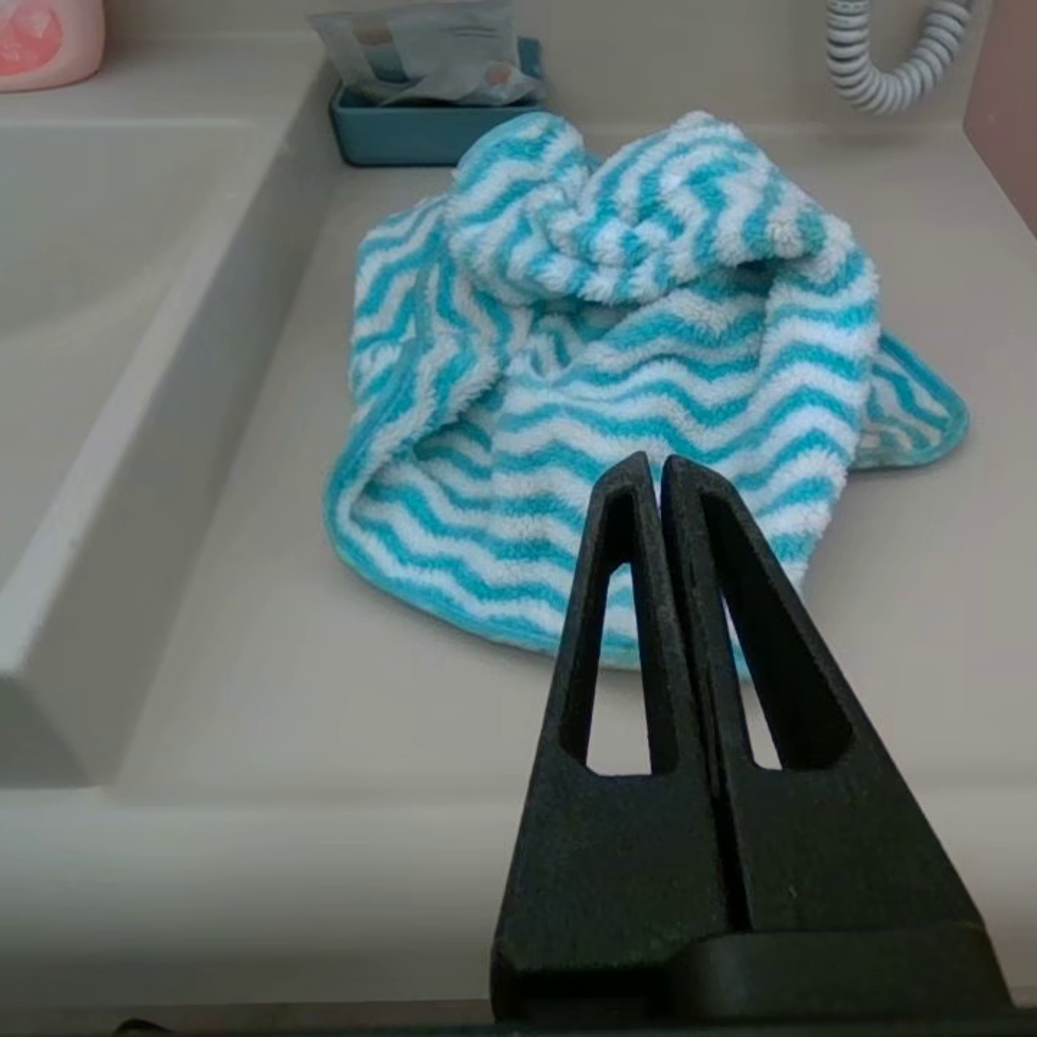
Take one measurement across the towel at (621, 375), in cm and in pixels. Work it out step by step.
Real size ≈ 19.1 cm
Endpoints: (374, 583), (821, 209)
Size in the image = sqrt((821 - 374)^2 + (583 - 209)^2) = 583 px
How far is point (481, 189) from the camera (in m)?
0.343
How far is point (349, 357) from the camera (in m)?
0.381
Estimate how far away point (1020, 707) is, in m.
0.277
